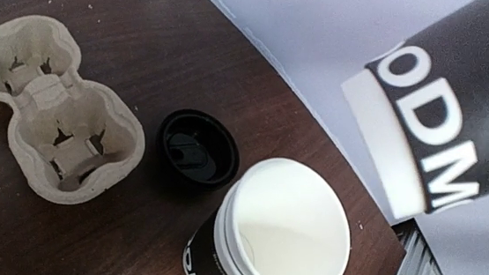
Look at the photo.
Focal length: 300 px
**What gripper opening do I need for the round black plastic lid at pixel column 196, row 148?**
Just about 3.5 inches.

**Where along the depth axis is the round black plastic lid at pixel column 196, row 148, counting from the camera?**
12.1 inches, roughly.

